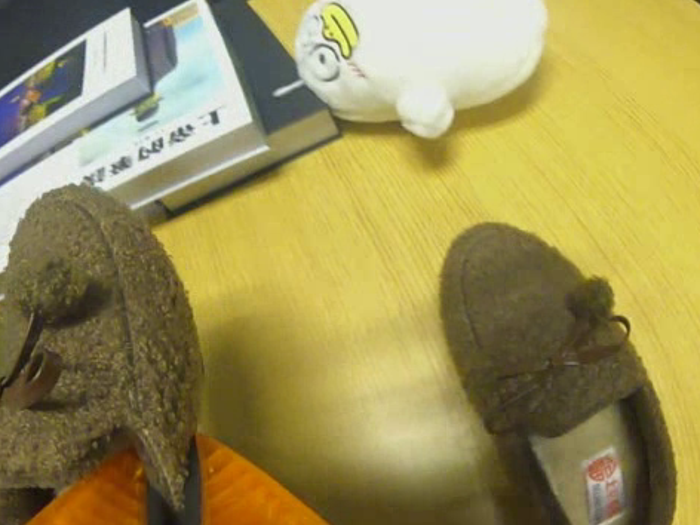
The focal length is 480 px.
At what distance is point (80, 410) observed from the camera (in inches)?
4.30

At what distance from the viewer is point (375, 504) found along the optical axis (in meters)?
0.247

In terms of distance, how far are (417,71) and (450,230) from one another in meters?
0.120

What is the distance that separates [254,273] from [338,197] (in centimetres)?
8.9

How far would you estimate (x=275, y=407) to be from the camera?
0.949 feet

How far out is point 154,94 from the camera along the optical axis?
0.354 meters

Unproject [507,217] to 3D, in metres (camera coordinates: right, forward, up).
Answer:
(0.112, 0.315, 0.033)

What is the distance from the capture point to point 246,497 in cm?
10.5

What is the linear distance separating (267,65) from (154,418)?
36.8 cm

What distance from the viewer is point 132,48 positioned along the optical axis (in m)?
0.354

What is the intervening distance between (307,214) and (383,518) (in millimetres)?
245

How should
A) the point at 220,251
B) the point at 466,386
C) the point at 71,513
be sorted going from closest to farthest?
the point at 71,513
the point at 466,386
the point at 220,251

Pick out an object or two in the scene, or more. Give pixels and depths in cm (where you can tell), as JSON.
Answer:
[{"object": "wooden worktop", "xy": [696, 190]}, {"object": "brown fuzzy shoe", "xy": [88, 338]}, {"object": "white plush toy", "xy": [421, 34], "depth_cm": 28.1}]

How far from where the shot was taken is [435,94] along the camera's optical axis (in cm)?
29.7

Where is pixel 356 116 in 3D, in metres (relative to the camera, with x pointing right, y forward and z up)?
(0.010, 0.344, 0.122)

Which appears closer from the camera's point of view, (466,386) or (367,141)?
(466,386)

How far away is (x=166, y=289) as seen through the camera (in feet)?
0.443

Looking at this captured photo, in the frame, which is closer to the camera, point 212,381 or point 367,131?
point 212,381
